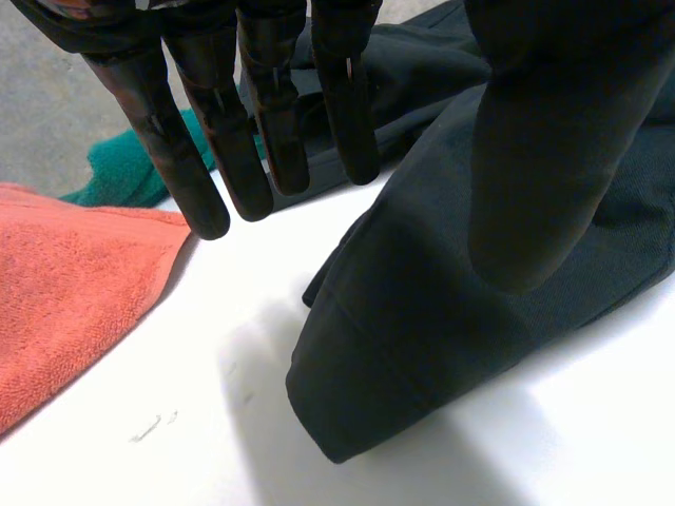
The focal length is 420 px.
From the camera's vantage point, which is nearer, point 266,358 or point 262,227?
point 266,358

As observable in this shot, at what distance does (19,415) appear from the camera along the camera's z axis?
22.8 centimetres

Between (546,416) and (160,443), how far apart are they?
159mm

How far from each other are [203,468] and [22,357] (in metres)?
0.149

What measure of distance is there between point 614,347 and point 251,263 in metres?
0.205

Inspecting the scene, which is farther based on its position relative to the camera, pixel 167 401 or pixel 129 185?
pixel 129 185

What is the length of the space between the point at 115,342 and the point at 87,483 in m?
0.093

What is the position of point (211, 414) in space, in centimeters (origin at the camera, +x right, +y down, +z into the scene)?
(-5.7, 7.1, 18.6)

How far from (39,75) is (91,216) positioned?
0.420 meters

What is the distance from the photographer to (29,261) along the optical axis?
266 millimetres

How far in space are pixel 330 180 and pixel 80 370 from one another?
0.688 ft

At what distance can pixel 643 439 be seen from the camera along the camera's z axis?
0.126 m

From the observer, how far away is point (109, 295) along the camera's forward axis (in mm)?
260

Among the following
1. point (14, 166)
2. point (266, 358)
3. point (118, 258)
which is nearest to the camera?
point (266, 358)

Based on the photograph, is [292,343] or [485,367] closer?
[485,367]

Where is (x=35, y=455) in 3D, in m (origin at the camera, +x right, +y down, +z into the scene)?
(-0.153, 0.100, 0.207)

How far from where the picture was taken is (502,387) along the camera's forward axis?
148 mm

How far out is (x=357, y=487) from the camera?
5.48 inches

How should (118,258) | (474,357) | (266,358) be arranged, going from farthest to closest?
1. (118,258)
2. (266,358)
3. (474,357)

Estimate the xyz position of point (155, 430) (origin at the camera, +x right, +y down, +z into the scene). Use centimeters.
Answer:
(-8.5, 8.1, 19.0)

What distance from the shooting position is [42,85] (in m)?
0.576

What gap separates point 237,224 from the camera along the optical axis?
1.090ft

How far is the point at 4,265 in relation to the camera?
0.260 metres
